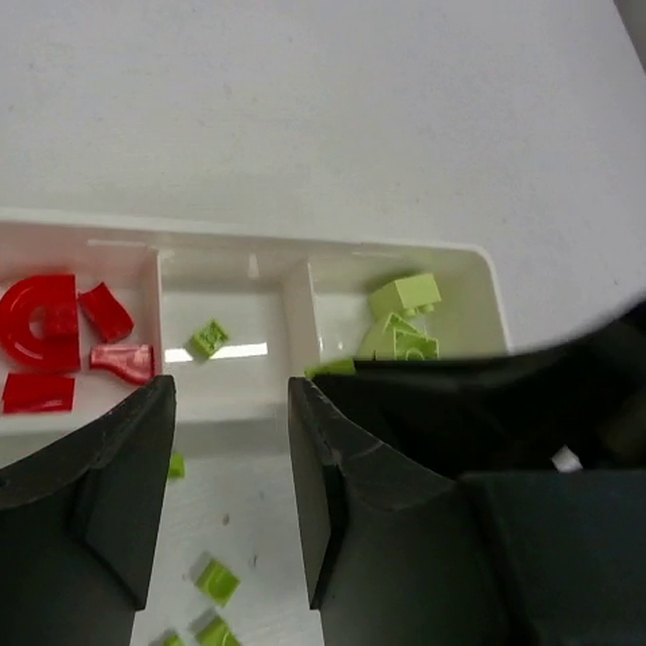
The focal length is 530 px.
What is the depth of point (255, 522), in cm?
29.3
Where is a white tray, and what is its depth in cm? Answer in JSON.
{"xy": [229, 303], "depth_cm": 31.9}
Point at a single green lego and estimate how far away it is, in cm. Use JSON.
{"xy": [211, 338], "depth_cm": 29.9}
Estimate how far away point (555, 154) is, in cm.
47.8
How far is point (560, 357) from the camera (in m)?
0.159
